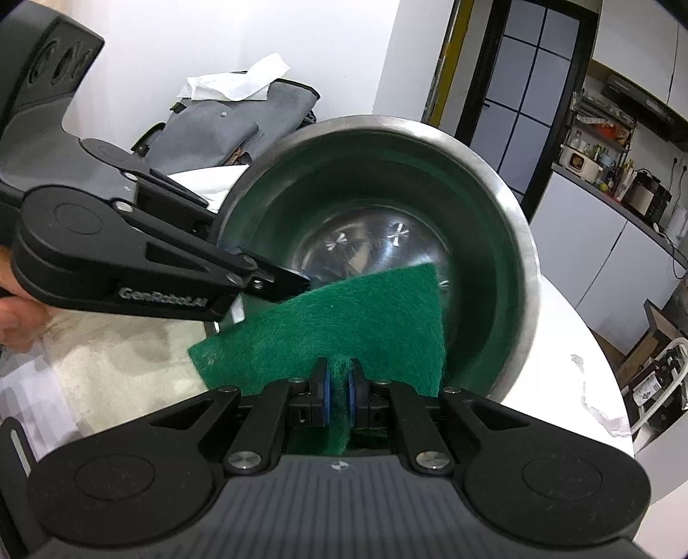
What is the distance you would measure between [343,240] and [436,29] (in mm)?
745

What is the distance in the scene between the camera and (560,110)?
4.586 ft

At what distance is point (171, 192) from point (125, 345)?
0.091 meters

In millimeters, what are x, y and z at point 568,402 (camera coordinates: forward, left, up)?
(190, -177, -84)

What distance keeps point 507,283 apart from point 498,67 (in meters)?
2.258

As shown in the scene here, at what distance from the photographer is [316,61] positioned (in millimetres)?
572

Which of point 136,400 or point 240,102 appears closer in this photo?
point 136,400

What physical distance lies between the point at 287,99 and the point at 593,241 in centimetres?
157.8

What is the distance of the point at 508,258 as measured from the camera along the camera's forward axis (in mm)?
118

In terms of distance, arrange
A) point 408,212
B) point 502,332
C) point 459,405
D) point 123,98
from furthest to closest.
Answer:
point 123,98
point 408,212
point 502,332
point 459,405

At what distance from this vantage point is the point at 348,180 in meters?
0.152

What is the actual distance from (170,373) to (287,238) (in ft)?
0.320

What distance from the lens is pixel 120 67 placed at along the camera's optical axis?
0.463m

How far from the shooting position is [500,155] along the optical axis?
1813 mm

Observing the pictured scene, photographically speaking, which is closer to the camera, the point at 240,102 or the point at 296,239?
the point at 296,239

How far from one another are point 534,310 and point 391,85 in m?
0.633

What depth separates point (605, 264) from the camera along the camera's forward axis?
1239 millimetres

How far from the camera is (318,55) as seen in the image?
0.562 m

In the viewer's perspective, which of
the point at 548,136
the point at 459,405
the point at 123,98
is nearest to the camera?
the point at 459,405

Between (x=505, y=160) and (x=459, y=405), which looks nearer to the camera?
(x=459, y=405)

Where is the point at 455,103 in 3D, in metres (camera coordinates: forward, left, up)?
(1.788, -0.785, 1.284)

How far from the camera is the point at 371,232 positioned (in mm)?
165

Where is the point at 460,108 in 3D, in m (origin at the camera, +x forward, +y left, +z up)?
(1.786, -0.817, 1.251)
